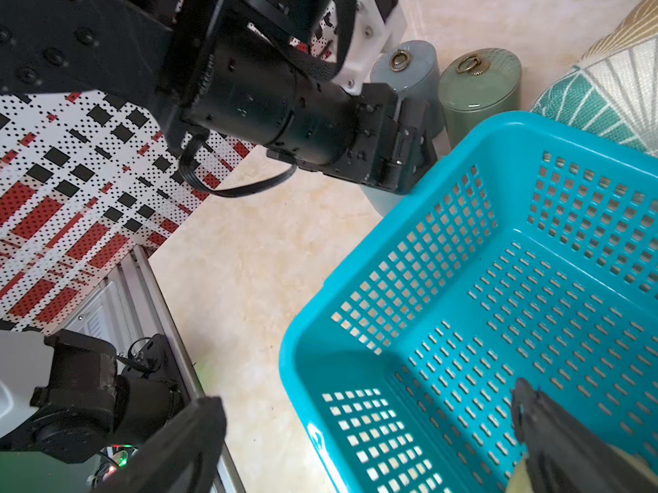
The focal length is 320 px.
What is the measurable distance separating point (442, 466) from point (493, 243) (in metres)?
0.186

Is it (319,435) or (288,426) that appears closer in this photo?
(319,435)

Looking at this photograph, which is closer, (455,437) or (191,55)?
(191,55)

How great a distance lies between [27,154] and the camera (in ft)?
1.541

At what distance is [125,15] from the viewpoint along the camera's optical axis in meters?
0.136

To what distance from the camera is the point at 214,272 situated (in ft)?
1.575

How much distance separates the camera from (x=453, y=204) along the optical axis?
0.815 feet

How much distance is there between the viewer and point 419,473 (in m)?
0.215

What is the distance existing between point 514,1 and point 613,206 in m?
0.416

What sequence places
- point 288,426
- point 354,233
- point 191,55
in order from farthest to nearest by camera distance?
point 354,233, point 288,426, point 191,55

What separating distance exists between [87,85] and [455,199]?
0.231 meters

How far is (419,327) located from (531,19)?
0.439 m

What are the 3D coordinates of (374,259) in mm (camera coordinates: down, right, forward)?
(9, 36, 238)

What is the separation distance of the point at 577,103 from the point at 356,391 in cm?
25.3

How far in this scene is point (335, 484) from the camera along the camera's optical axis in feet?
0.595

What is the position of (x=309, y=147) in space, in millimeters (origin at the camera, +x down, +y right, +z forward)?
(-64, -12, 219)

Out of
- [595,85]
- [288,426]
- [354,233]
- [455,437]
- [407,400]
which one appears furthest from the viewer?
[354,233]

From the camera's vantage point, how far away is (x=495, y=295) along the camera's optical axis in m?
0.276

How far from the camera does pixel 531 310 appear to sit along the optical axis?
0.256m

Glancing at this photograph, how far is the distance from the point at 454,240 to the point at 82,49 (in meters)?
0.258

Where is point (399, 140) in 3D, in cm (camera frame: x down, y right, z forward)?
(-7.3, 5.3, 22.7)

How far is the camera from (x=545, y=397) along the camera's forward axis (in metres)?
0.082

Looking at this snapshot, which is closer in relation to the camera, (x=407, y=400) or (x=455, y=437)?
(x=455, y=437)
